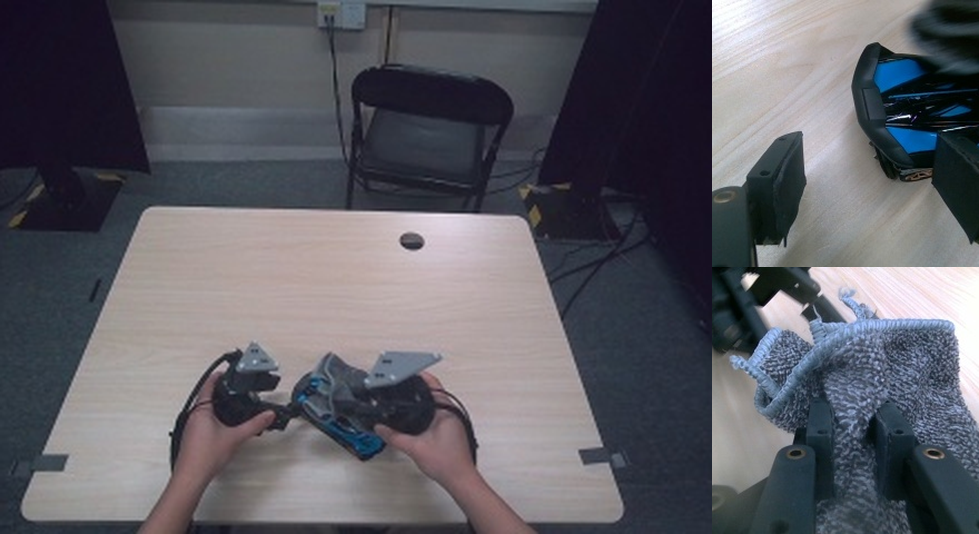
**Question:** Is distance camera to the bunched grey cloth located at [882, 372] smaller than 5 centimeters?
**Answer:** no

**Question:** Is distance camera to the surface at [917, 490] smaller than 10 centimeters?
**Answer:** yes

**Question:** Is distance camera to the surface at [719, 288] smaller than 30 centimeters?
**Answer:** yes

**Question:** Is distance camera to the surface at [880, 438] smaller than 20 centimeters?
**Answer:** yes

